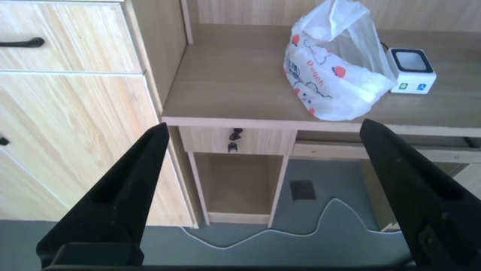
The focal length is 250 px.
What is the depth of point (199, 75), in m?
0.615
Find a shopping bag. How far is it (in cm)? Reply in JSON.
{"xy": [331, 64], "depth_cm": 49.3}
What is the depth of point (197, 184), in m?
0.770
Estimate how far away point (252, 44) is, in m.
0.704
